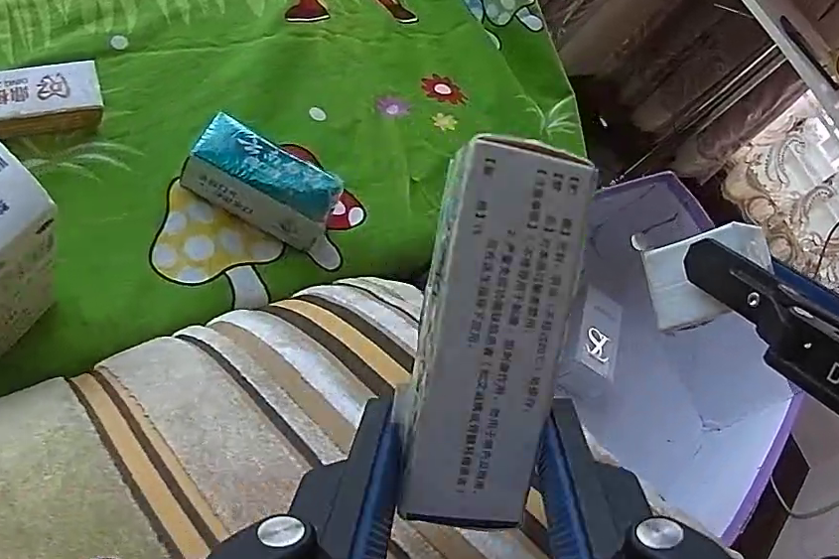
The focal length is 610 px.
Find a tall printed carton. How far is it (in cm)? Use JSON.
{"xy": [491, 324], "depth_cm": 10.6}
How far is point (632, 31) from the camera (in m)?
1.65
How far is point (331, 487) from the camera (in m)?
0.09
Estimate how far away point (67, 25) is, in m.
0.26
